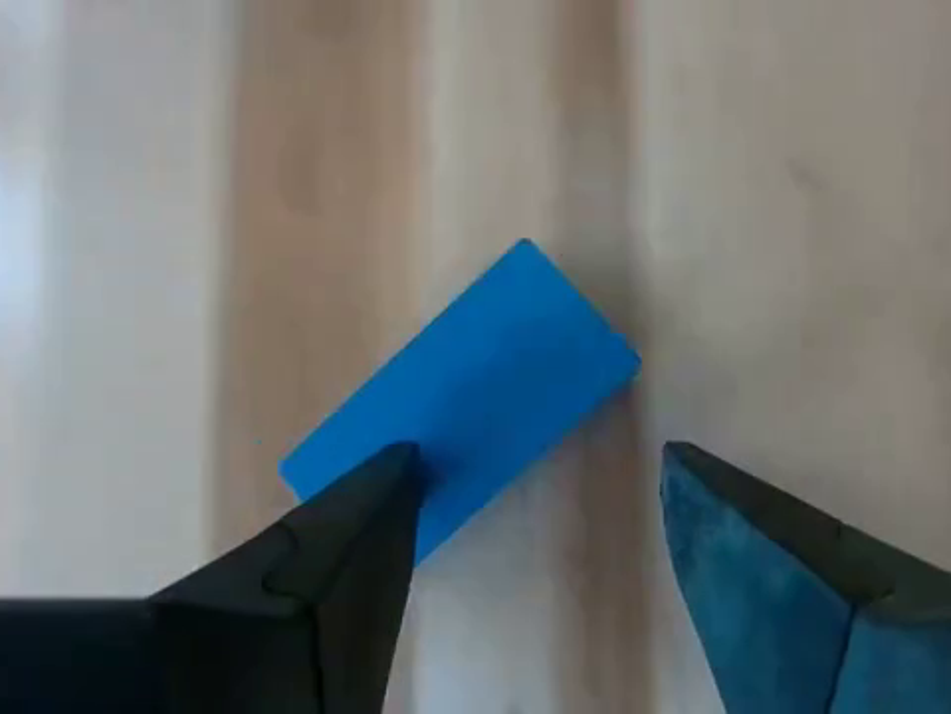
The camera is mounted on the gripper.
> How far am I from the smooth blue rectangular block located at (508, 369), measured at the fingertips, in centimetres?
2 centimeters
